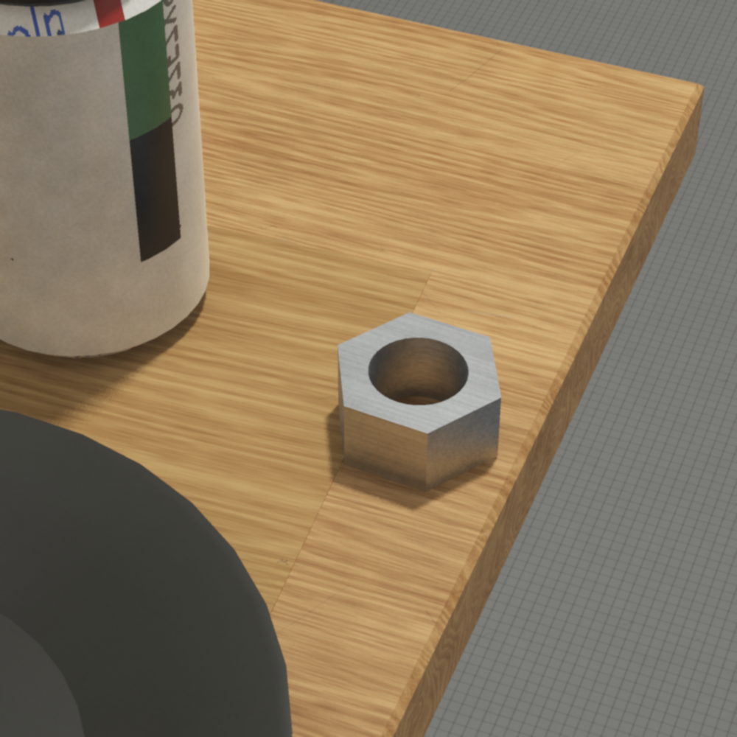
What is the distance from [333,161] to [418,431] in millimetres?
139

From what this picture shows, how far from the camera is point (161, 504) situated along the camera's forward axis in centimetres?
47.1

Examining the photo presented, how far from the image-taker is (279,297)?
555mm

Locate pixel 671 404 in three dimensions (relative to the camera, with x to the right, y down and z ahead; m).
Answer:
(0.282, 0.033, 1.901)

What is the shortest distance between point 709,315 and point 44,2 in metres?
1.588

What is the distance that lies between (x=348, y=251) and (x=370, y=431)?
8.9 cm

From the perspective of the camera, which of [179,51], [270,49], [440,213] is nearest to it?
[179,51]

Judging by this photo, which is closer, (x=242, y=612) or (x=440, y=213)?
(x=242, y=612)

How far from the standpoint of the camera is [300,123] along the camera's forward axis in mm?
616

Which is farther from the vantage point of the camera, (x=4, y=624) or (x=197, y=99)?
(x=197, y=99)

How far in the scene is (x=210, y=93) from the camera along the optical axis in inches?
24.69

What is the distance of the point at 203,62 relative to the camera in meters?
0.640

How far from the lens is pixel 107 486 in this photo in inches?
18.79

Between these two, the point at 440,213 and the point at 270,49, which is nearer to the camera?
the point at 440,213

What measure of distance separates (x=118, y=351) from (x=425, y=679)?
0.129 meters

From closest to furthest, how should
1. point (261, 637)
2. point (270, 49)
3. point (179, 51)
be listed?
point (261, 637) < point (179, 51) < point (270, 49)

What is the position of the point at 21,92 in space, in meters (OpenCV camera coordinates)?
(-0.081, -0.064, 0.473)

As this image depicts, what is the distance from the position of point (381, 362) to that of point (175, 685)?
110mm

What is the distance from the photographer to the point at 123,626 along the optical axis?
456 mm

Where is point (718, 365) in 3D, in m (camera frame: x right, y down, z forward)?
(0.334, -0.002, 1.940)

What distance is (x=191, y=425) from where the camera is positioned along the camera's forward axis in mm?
518

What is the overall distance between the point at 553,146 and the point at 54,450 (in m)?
0.198

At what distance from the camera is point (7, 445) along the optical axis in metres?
0.487
